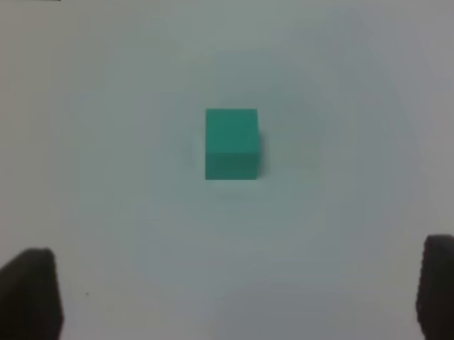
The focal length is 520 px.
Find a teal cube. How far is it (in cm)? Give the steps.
Position in the image: (233, 141)
Edges: (233, 109), (233, 179)
Span in the image = 179 - 109 = 70 px
Real span ~ 5.4 cm
Depth = focal length * real span / span in the image = 520 * 5.4 / 70 = 40.1 cm
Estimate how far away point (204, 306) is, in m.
0.347
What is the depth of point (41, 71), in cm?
46.8
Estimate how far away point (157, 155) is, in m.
0.419
